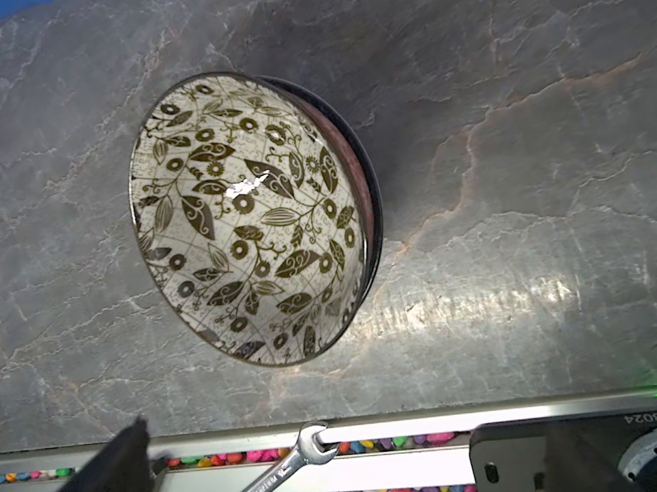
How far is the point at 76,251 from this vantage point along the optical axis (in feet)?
1.054

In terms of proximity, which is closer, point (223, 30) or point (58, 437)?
point (223, 30)

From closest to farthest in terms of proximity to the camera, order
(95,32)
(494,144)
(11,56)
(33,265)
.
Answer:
(494,144) < (95,32) < (11,56) < (33,265)

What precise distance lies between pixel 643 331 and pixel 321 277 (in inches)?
6.06

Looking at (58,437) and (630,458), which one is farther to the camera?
(58,437)

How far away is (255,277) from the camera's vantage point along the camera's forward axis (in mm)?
240

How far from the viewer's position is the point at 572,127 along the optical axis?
0.206 metres

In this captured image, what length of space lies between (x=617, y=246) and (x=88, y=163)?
308 millimetres

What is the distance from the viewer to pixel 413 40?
21.9 cm

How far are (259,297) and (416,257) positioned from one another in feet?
0.274

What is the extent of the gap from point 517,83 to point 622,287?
4.06 inches

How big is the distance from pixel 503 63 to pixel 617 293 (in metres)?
0.116

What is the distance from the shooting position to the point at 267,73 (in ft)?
0.812

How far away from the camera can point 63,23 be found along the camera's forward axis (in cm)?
28.3

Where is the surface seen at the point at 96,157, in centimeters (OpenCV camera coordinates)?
(-14.8, -5.4, 29.8)

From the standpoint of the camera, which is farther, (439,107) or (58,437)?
(58,437)

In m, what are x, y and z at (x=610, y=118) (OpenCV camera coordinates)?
(0.129, -0.054, 0.200)

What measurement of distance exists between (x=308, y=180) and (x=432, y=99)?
7.3 cm

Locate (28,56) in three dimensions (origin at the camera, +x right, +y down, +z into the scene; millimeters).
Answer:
(-195, -117, 298)

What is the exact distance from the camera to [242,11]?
0.244 m

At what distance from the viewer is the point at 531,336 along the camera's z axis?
0.236m

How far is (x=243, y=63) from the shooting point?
0.250 meters

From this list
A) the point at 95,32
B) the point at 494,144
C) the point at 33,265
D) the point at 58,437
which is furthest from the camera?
the point at 58,437
